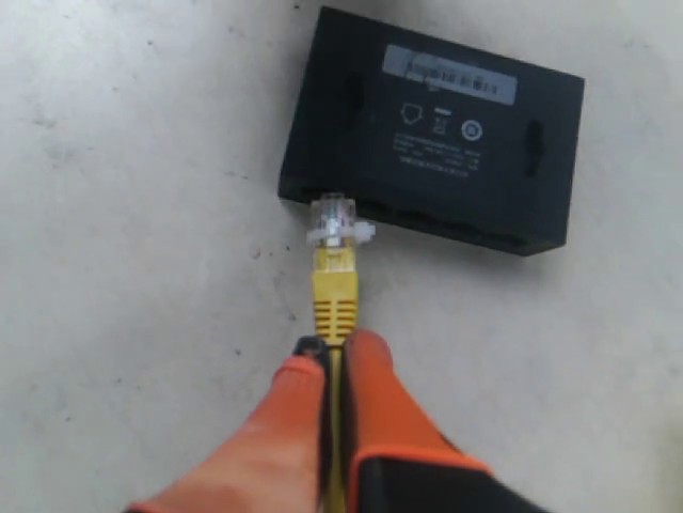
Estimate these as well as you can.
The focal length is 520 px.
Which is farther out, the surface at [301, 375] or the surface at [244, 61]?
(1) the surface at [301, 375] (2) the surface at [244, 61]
(2) the surface at [244, 61]
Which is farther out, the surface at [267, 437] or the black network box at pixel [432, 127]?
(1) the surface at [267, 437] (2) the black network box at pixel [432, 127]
(2) the black network box at pixel [432, 127]
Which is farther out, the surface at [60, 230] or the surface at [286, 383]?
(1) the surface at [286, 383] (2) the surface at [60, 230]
(2) the surface at [60, 230]
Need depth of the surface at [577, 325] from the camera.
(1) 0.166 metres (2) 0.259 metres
(1) 0.166 metres
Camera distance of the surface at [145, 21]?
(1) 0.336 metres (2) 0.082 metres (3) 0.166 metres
(3) 0.166 metres
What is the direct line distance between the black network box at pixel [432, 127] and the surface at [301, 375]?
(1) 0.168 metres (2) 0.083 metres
(2) 0.083 metres
